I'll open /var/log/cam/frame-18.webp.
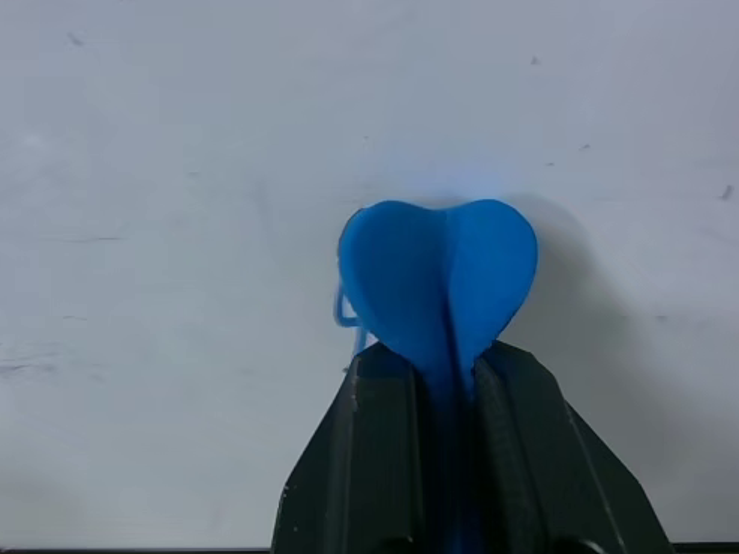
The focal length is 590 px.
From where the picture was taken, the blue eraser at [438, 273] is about 88 mm away.
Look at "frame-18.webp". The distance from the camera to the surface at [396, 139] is 96 mm.
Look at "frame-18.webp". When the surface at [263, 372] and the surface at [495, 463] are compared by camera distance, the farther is the surface at [263, 372].
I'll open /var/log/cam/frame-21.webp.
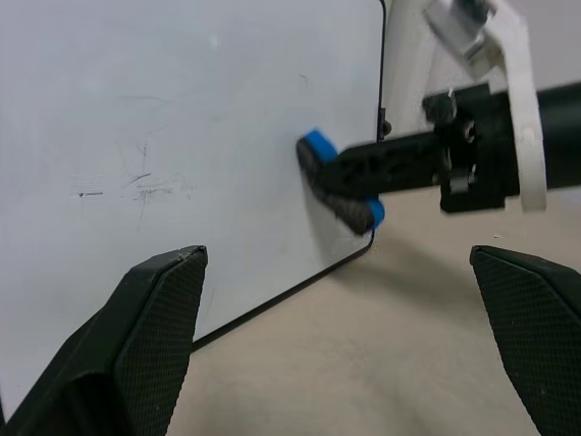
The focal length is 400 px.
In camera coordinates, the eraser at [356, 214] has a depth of 223 mm.
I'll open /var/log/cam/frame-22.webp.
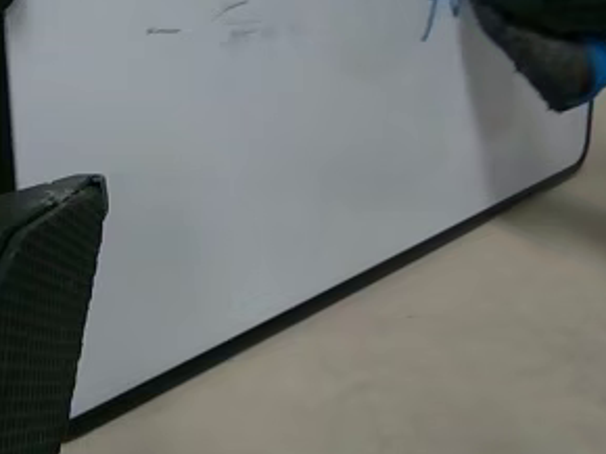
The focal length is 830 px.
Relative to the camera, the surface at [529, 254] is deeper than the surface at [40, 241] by 190 mm.
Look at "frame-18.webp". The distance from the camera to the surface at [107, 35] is 88 mm.
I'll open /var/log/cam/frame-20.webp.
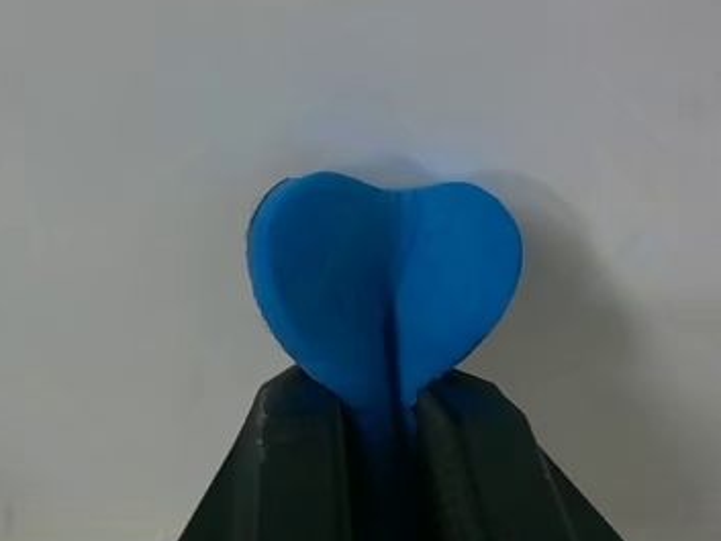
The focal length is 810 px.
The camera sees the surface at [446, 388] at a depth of 84 mm.
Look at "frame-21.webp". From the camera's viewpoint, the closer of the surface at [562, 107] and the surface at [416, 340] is the surface at [562, 107].
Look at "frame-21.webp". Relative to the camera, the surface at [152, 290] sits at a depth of 73 mm.
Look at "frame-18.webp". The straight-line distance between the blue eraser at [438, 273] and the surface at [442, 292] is 3 mm.
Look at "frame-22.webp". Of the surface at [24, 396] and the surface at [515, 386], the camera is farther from the surface at [515, 386].
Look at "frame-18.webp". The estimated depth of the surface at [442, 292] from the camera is 88 mm.
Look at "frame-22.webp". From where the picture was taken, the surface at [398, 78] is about 221 mm away.
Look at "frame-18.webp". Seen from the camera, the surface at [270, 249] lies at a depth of 107 mm.
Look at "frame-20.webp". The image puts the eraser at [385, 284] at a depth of 88 mm.
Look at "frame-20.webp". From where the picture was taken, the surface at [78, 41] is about 89 mm away.
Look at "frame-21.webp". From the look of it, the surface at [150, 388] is 68 mm from the camera.
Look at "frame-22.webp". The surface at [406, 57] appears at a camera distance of 221 mm.
